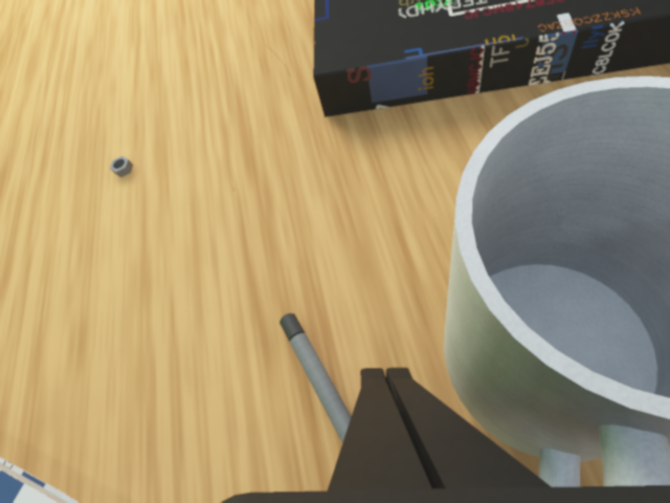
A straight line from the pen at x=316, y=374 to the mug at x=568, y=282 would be 3.8 inches long.
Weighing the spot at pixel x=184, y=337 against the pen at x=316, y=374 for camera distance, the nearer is the pen at x=316, y=374.
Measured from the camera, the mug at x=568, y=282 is 6.3 inches away.
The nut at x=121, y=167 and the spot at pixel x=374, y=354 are 6.6 inches apart.
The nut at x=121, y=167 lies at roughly 9.1 inches from the camera.
